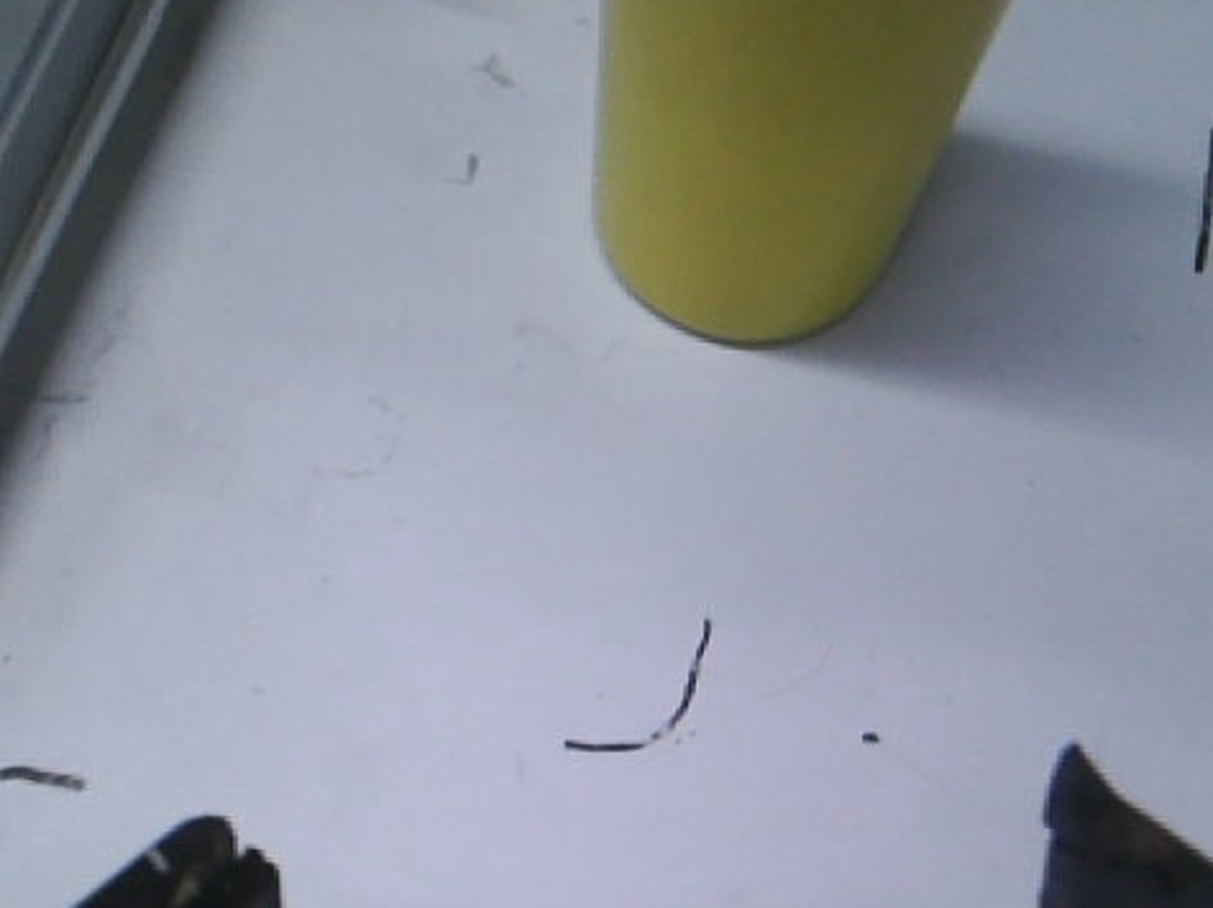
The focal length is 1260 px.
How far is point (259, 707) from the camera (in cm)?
22.7
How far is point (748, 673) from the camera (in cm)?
23.5
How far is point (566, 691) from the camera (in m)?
0.232
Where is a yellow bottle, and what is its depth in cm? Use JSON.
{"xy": [779, 103], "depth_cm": 18.4}
